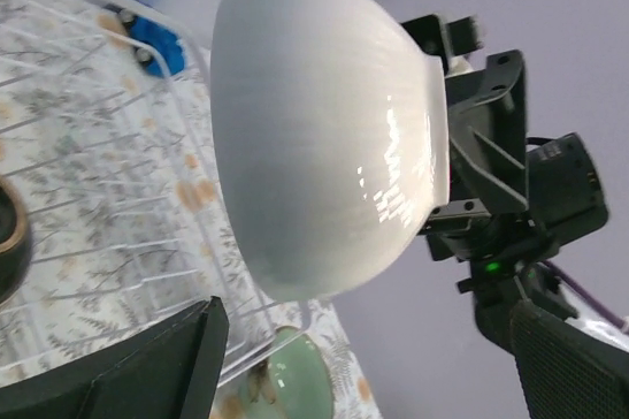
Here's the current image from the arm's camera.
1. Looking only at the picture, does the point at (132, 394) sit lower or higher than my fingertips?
lower
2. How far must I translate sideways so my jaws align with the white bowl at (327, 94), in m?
left: 0.010 metres
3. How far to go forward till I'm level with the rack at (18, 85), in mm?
282 millimetres
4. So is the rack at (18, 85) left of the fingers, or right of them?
left
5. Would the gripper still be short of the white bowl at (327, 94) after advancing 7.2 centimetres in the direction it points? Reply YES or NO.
NO
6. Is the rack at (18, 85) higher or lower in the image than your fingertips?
higher
